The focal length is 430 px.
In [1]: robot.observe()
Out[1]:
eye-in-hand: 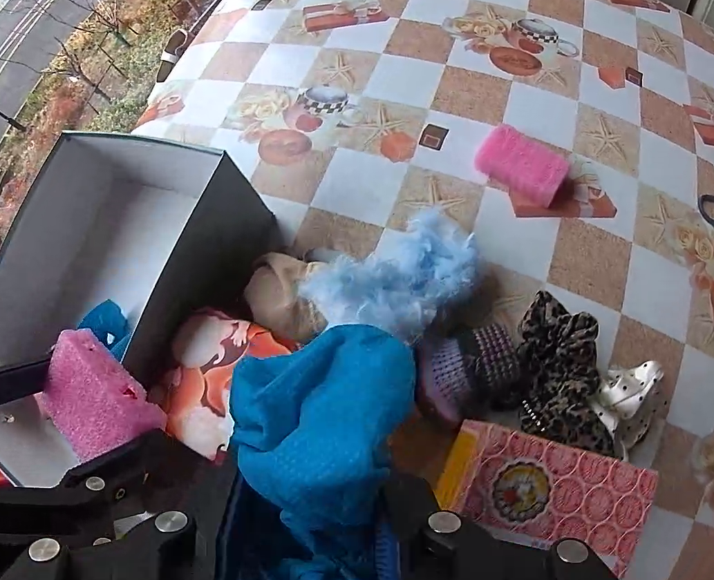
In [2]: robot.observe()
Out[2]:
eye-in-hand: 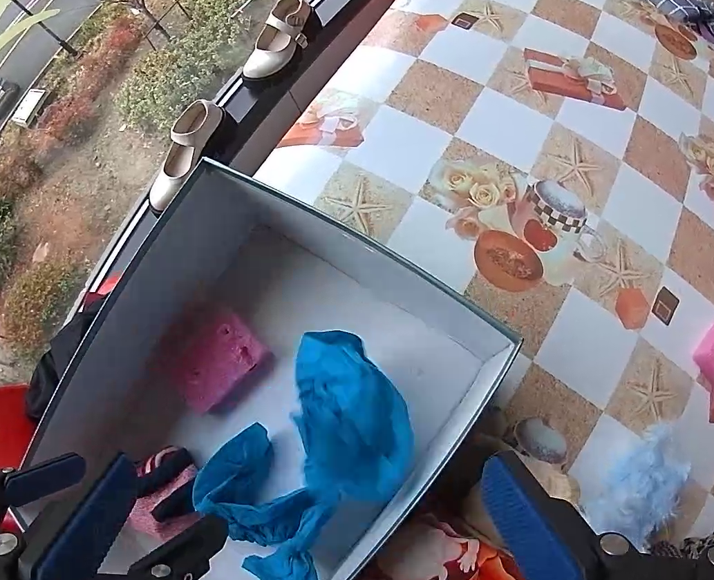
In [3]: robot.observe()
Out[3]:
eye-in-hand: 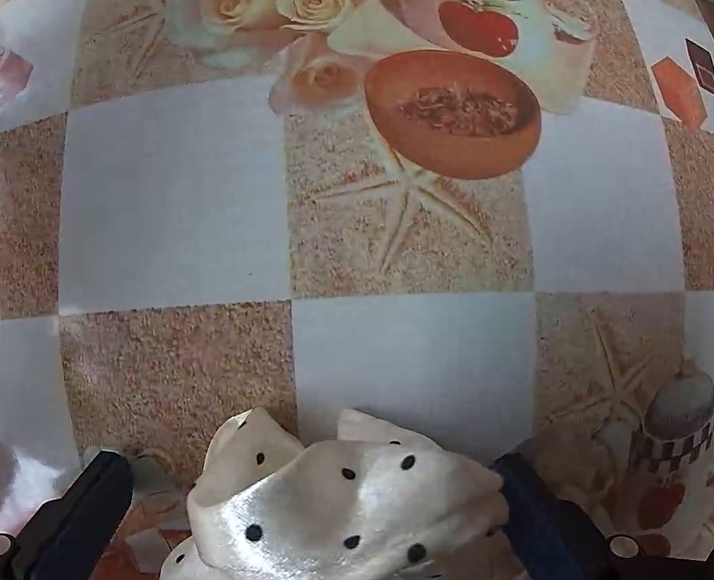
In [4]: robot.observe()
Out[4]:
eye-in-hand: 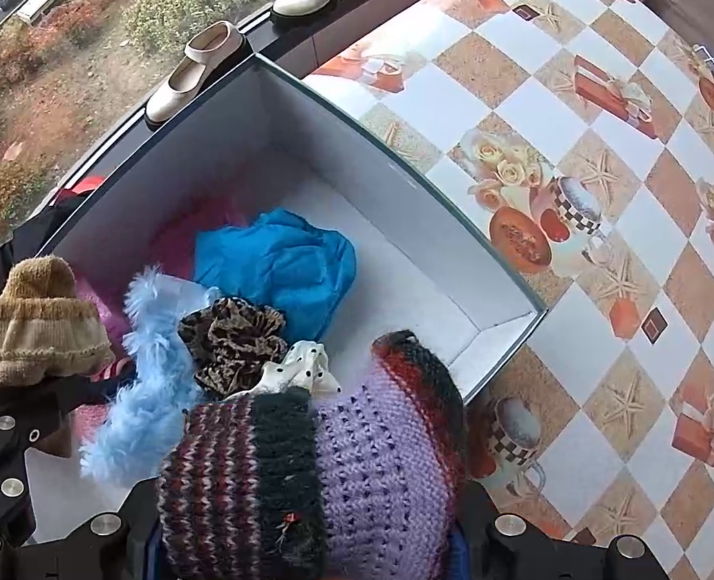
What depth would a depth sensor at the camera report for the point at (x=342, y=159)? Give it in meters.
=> Approximately 0.243 meters.
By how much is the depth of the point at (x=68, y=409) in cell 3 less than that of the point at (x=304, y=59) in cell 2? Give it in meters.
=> 0.753 meters.
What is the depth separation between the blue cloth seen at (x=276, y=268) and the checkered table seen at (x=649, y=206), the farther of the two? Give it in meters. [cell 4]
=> Approximately 0.072 meters.
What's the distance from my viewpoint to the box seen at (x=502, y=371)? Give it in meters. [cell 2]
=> Approximately 0.181 meters.
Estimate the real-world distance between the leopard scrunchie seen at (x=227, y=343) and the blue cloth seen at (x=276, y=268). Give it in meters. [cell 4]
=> Approximately 0.053 meters.
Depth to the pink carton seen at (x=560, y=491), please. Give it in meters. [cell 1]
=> Approximately 0.126 meters.
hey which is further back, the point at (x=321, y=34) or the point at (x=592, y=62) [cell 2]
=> The point at (x=321, y=34).
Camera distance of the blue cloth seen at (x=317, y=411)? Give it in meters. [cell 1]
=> Approximately 0.085 meters.
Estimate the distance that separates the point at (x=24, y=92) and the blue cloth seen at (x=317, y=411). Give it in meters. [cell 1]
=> Approximately 3.984 meters.
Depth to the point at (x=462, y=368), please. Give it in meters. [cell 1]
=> Approximately 0.241 meters.
